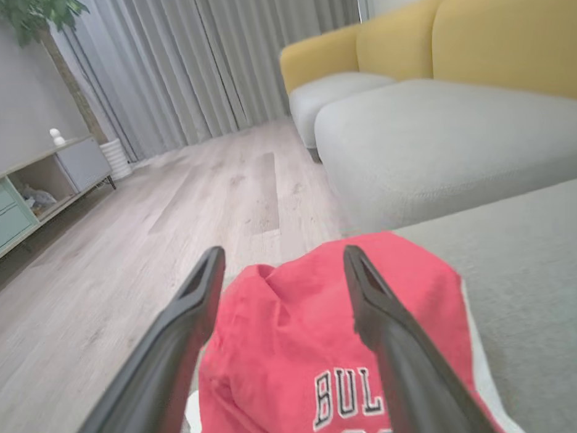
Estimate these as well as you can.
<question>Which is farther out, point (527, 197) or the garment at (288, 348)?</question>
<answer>point (527, 197)</answer>
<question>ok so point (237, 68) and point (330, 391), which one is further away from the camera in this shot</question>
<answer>point (237, 68)</answer>
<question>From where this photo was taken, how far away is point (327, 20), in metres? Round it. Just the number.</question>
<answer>3.18</answer>
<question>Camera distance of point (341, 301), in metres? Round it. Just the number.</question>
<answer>0.20</answer>
